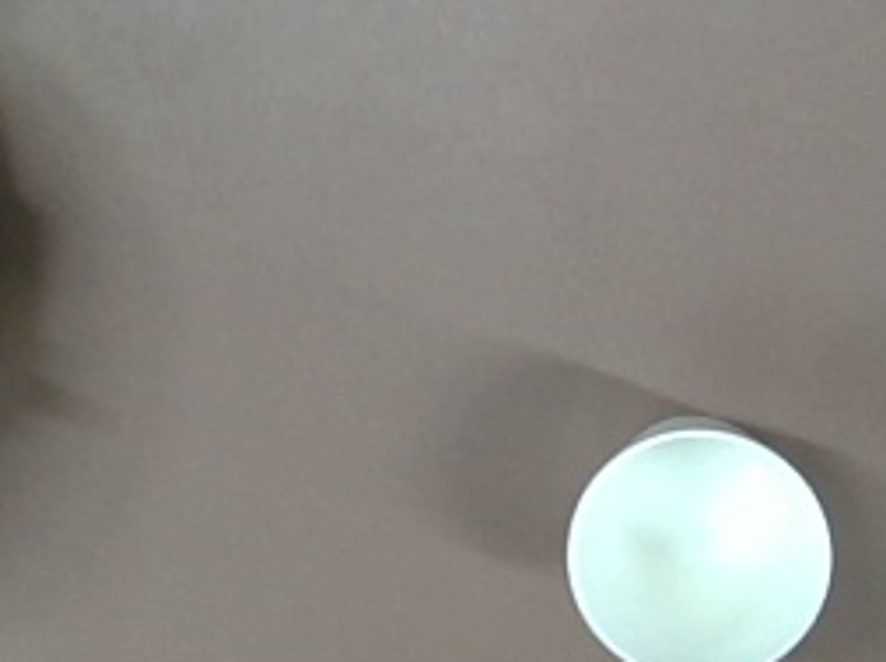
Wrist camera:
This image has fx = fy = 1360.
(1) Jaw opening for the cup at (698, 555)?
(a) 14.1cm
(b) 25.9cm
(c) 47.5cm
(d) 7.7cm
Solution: (d) 7.7cm
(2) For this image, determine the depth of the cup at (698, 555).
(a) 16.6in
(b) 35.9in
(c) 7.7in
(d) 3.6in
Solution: (a) 16.6in
